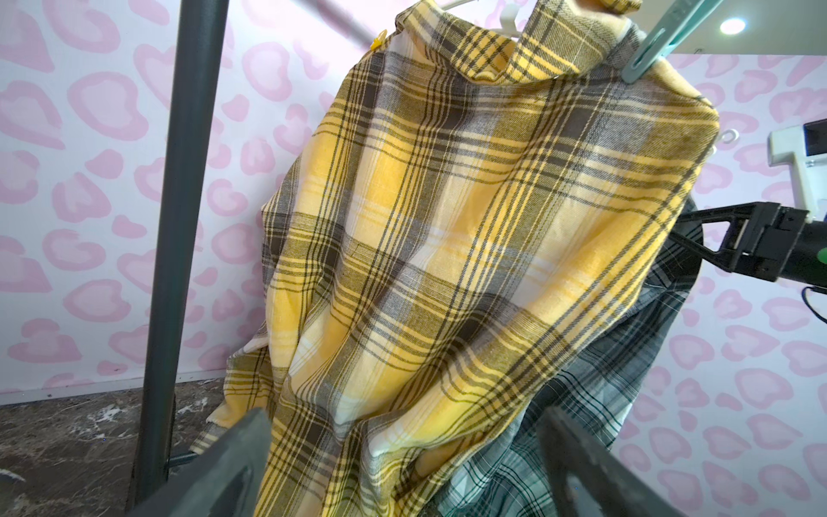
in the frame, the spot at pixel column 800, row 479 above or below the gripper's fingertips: below
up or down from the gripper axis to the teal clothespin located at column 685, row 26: up
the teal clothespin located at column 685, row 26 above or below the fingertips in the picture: above
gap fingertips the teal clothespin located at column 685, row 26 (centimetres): 27.7
